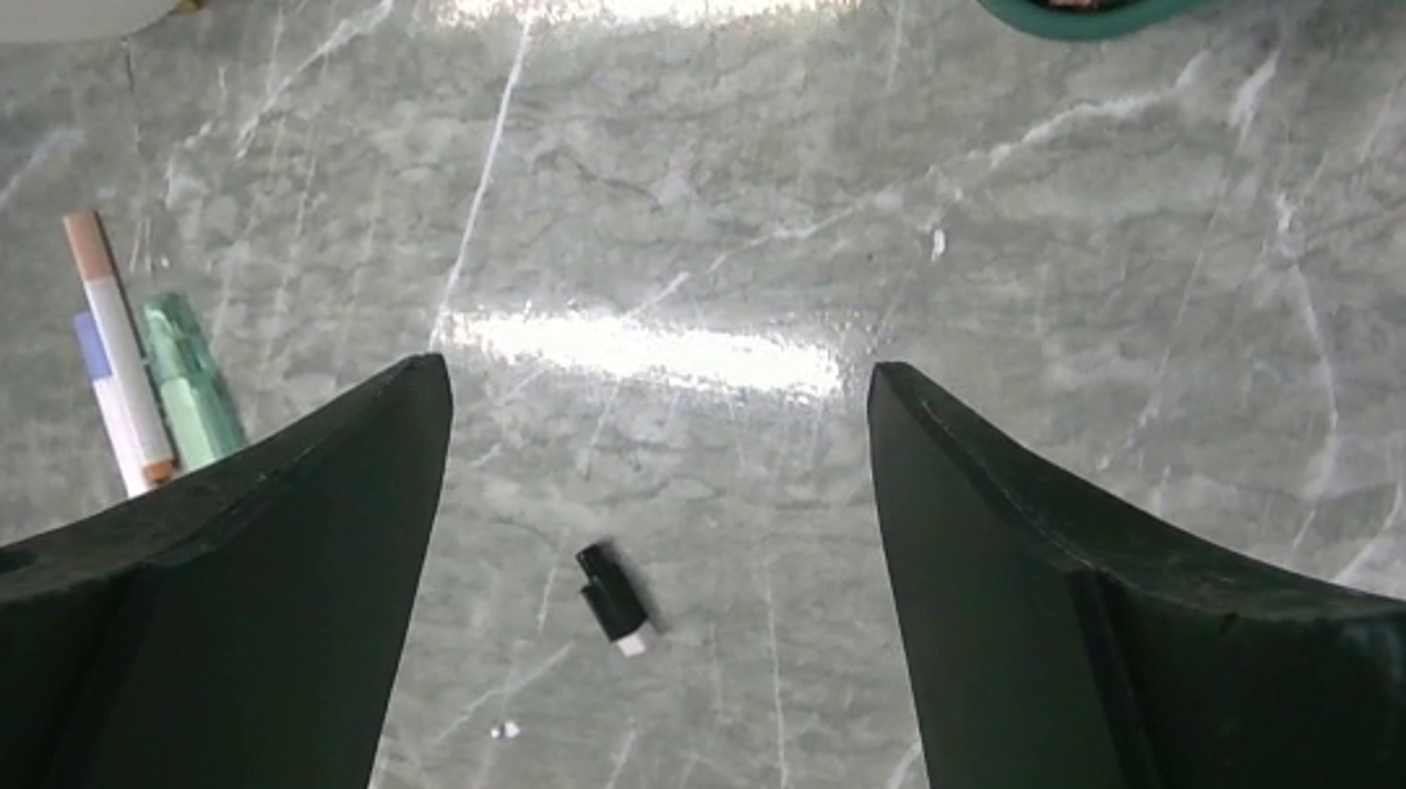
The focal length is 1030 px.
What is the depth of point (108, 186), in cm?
44.7
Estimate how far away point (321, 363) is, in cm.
41.5
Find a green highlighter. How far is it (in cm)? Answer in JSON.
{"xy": [196, 404], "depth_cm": 43.1}
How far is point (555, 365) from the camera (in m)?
0.37
